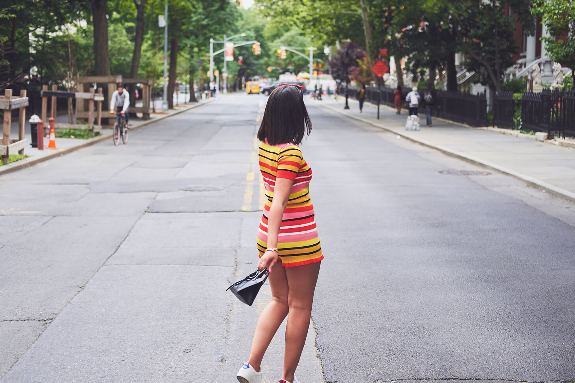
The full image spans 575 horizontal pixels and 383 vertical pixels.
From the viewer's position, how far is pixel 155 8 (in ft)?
142

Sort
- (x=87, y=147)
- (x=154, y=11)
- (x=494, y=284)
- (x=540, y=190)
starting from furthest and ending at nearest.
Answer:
1. (x=154, y=11)
2. (x=87, y=147)
3. (x=540, y=190)
4. (x=494, y=284)

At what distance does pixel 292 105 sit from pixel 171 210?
682 cm

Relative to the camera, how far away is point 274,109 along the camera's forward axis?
3801mm

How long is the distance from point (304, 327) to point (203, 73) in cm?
7779

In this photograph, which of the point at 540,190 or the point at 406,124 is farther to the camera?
the point at 406,124

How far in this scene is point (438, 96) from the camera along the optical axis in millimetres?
35118

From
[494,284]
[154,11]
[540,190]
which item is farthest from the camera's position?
[154,11]

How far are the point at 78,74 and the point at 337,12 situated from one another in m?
21.6

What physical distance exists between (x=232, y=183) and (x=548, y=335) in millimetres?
8750

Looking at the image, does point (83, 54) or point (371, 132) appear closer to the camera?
point (371, 132)

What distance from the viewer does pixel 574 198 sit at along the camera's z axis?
1114 cm

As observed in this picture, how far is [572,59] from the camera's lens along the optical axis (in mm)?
21498

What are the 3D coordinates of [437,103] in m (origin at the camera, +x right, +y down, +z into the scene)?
(7.62, -4.49, 35.34)

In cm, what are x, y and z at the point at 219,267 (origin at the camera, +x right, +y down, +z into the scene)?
(-69, 77, 707)

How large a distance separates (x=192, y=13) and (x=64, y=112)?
11.6m

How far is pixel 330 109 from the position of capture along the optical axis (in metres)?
50.3

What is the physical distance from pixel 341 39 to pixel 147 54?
576 inches

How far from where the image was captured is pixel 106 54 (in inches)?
1130

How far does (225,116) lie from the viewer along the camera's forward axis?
40063mm

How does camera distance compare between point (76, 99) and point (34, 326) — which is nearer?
point (34, 326)

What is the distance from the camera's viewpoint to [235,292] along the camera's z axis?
146 inches

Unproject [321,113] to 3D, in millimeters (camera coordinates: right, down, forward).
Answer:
(2138, -4923, 44026)
